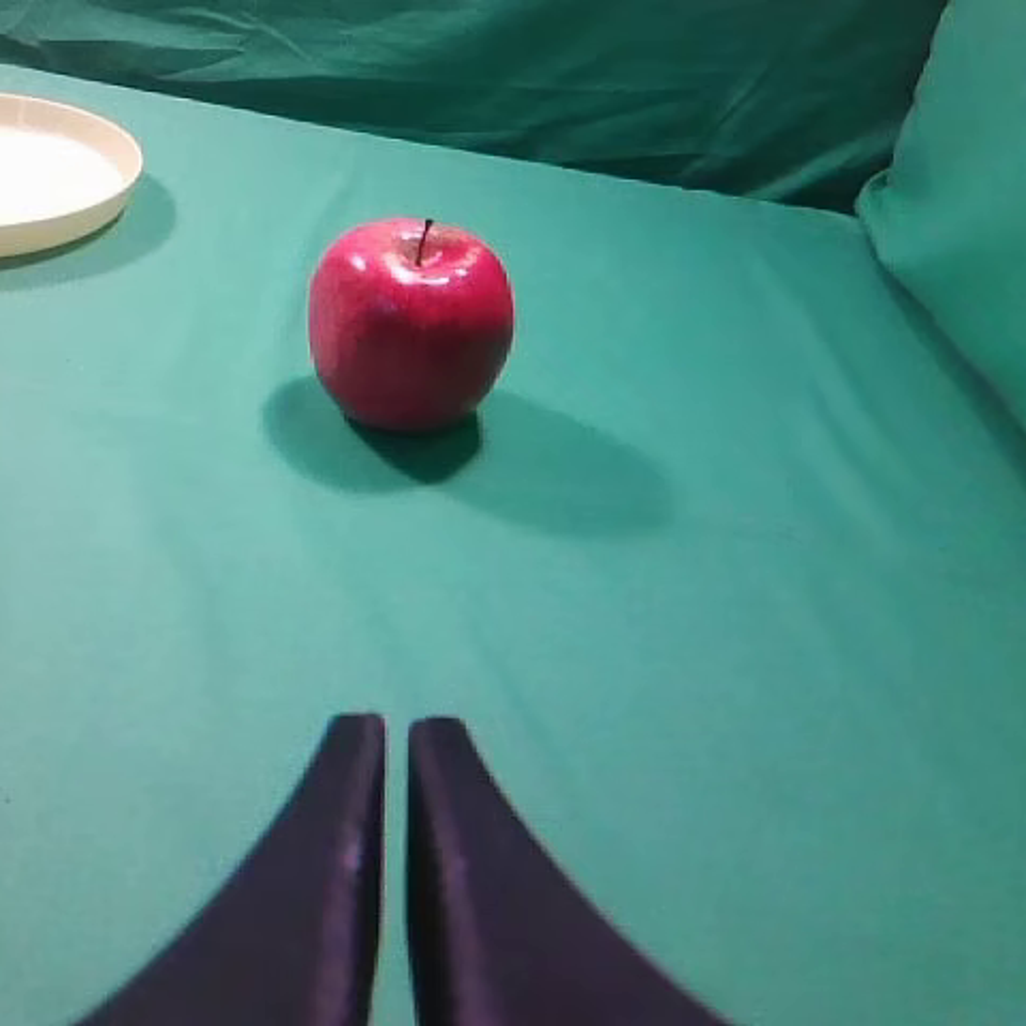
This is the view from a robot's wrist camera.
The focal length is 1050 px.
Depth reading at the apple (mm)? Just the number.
371

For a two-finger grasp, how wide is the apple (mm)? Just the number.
77

